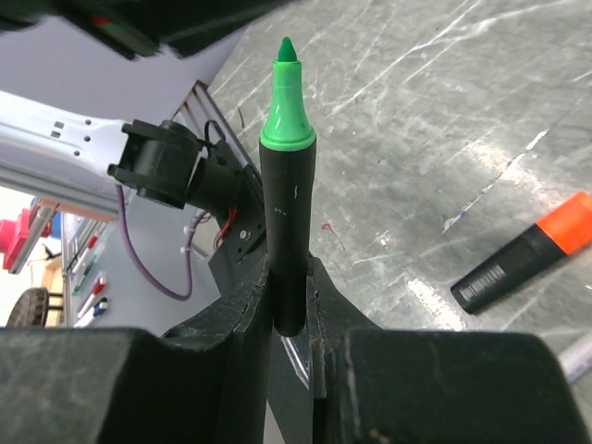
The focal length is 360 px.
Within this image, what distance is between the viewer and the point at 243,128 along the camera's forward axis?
532 mm

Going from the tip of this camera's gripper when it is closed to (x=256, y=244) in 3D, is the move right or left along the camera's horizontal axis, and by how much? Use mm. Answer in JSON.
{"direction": "left", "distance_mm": 49}

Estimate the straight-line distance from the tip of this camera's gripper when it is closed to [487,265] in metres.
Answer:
0.169

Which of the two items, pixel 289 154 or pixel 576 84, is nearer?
pixel 289 154

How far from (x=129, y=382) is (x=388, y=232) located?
0.305 m

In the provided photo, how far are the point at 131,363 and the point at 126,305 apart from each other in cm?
65.8

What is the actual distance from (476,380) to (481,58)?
34.8cm

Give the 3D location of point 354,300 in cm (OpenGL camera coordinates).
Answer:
(4.7, -7.2, -32.8)

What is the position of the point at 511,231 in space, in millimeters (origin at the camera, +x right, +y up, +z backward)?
(150, -8, -258)

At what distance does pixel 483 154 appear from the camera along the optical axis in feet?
0.944

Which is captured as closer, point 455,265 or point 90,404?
point 90,404

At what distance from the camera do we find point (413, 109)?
1.129 feet

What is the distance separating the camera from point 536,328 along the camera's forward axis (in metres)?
0.232

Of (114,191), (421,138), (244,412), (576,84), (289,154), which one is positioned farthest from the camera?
(114,191)

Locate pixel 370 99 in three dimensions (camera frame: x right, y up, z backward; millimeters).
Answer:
(71, 128, -383)

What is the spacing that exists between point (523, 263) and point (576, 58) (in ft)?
0.520

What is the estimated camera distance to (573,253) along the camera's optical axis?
0.231 m

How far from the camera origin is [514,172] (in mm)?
268

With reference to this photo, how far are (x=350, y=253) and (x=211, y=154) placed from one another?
29.6 centimetres

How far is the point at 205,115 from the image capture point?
61.7cm

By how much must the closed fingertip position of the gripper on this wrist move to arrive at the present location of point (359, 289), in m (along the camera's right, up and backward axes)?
(0.056, -0.044, -0.179)

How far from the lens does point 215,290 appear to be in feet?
1.508

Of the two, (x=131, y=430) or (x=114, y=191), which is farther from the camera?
(x=114, y=191)

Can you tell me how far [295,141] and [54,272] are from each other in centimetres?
253.6

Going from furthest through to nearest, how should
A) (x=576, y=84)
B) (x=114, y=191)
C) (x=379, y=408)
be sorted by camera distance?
(x=114, y=191), (x=576, y=84), (x=379, y=408)

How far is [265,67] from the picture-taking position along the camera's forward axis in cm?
53.7

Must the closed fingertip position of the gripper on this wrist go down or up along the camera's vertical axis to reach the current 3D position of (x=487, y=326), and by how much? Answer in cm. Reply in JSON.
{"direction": "down", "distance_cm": 5.6}
